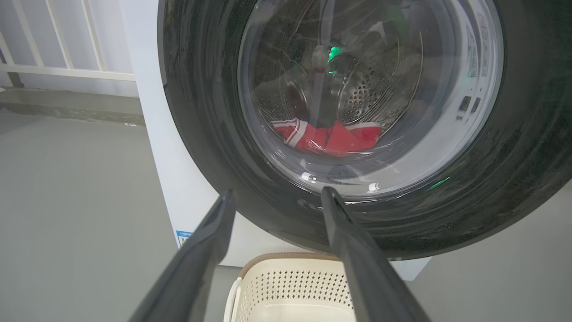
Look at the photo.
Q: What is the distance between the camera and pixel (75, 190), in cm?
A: 67.1 centimeters.
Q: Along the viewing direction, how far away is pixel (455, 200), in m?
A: 0.324 meters.
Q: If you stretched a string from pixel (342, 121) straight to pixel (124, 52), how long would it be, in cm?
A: 100.0 centimeters.
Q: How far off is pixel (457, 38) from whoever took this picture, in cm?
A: 27.7 centimeters.
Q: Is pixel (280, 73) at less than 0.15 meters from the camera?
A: No.
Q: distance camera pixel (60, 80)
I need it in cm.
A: 101.6 centimeters.
